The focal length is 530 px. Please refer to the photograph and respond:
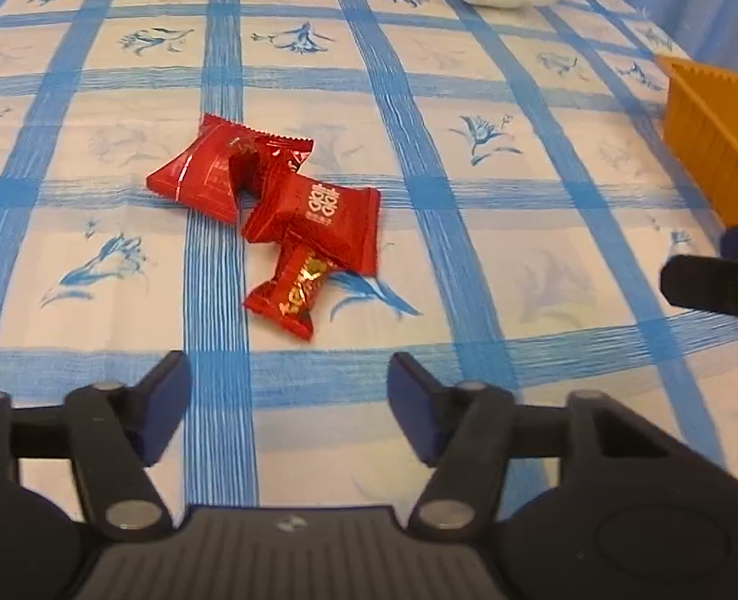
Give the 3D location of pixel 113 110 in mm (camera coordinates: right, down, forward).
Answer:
(-157, -116, 290)

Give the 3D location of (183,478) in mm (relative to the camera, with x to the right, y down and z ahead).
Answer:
(-67, 69, 185)

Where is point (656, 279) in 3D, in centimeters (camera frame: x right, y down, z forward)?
(17.9, -0.7, 29.8)

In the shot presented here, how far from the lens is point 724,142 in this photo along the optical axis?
0.32 metres

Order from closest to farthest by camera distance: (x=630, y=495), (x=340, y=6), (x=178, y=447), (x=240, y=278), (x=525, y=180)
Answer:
(x=630, y=495)
(x=178, y=447)
(x=240, y=278)
(x=525, y=180)
(x=340, y=6)

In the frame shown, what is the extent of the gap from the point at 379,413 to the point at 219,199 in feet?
0.40

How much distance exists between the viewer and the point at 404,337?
242mm

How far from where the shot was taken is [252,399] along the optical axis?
0.21 meters

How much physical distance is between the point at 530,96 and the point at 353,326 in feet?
0.85

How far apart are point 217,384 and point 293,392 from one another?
31mm

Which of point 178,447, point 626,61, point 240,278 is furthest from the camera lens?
point 626,61

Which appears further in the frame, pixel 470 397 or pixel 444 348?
pixel 444 348

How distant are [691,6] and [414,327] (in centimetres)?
85.9

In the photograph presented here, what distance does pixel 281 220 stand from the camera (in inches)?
9.34

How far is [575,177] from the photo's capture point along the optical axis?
13.29 inches

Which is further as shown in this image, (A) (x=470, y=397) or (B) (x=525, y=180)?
(B) (x=525, y=180)

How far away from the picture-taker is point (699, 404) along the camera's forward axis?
24.9 centimetres

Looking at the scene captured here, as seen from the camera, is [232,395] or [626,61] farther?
[626,61]

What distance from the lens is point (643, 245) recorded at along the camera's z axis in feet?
1.03

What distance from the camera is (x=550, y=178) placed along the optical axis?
1.086 ft

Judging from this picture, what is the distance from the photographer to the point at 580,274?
0.941ft

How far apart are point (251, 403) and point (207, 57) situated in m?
0.26

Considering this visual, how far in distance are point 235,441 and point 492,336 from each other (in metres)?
0.13
